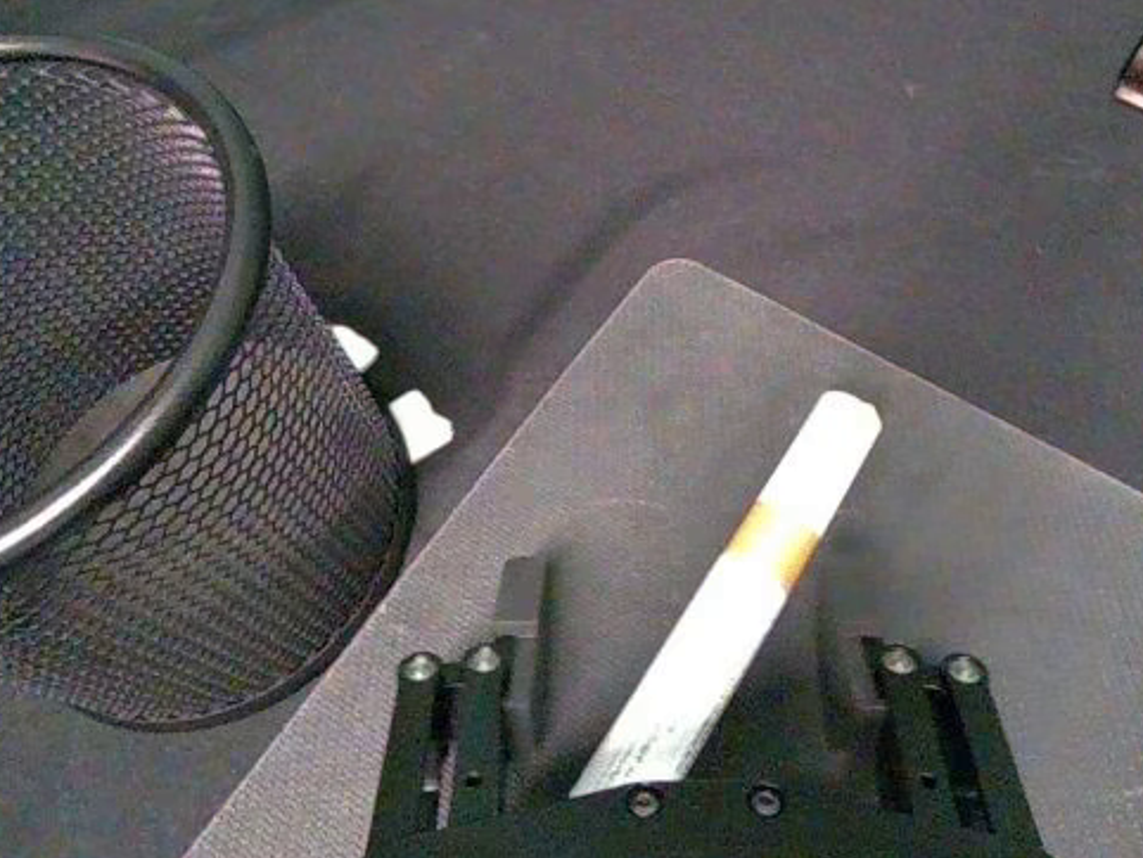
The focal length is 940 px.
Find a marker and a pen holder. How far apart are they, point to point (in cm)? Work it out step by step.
Marker: at (748, 570), depth ≈ 17.4 cm
Pen holder: at (79, 392), depth ≈ 19.4 cm
Offset across the image ≈ 14.1 cm
Depth offset = 19.4 − 17.4 = 2.0 cm
Distance = √(offset across the image² + depth offset²) = √(14.1² + 2.0²) = 14.2 cm
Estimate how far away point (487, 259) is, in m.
0.235
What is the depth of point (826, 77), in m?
0.269
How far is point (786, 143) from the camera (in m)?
0.255
